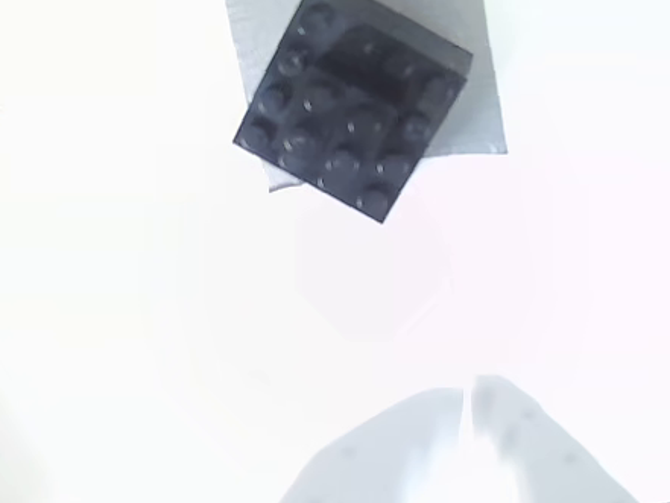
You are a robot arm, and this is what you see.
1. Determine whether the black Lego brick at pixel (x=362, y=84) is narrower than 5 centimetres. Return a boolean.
True
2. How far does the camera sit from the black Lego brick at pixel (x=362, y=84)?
14.3 centimetres
